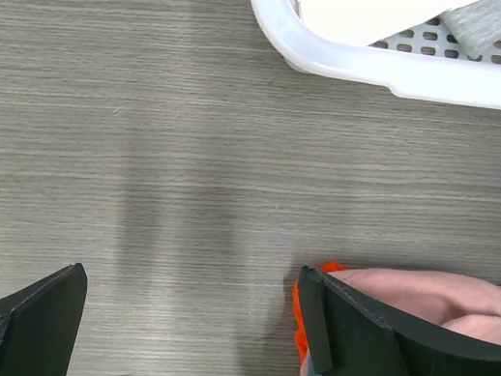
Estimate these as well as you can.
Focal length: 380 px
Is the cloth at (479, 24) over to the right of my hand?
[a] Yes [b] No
a
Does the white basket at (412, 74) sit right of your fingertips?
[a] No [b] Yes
b
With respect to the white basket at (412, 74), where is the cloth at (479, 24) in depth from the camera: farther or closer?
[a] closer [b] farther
b
